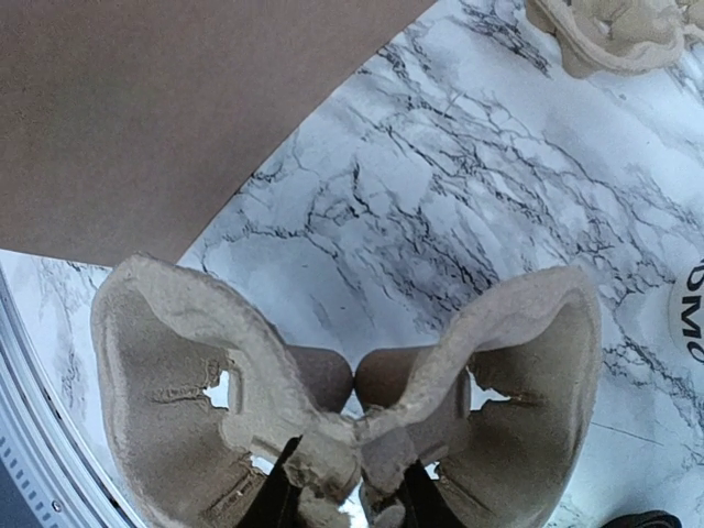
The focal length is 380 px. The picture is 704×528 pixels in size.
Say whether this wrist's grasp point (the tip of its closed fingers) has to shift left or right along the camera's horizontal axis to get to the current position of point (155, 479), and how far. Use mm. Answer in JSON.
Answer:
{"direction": "left", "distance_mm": 67}

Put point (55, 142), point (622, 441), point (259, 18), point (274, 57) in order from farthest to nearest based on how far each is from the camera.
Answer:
point (622, 441) → point (274, 57) → point (259, 18) → point (55, 142)

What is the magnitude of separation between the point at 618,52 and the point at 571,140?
0.063m

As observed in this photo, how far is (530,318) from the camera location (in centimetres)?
7.2

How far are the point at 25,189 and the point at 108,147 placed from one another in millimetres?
32

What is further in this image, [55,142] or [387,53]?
[387,53]

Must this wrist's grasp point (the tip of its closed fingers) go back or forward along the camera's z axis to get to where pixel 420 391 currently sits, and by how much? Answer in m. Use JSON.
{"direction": "back", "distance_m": 0.031}

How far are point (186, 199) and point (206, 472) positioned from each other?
12.0 centimetres

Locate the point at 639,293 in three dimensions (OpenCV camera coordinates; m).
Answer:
(0.171, 0.019, 0.172)

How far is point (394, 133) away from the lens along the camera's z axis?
195 millimetres

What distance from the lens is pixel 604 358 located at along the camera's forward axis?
17.1 centimetres

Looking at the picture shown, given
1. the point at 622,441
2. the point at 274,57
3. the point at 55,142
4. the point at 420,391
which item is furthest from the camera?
the point at 622,441

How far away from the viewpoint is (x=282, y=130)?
0.192 metres

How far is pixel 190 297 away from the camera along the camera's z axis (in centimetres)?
7.3

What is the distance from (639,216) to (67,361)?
0.373 meters

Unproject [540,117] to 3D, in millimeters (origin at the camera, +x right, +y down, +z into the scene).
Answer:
(114, -83, 188)

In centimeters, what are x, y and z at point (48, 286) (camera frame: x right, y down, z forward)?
(-20.4, 1.8, 20.9)

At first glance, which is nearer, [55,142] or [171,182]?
[55,142]

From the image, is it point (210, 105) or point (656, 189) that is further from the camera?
point (656, 189)

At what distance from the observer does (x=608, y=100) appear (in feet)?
0.606

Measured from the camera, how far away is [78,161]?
9.9cm

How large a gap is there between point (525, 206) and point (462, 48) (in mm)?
103

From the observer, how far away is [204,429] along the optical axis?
11.8cm

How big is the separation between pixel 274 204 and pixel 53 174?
118mm

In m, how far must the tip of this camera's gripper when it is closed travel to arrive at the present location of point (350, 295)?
0.102

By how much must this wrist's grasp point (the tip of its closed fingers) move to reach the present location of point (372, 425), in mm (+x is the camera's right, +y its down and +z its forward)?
(4, -24, -33)

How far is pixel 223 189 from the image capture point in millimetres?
189
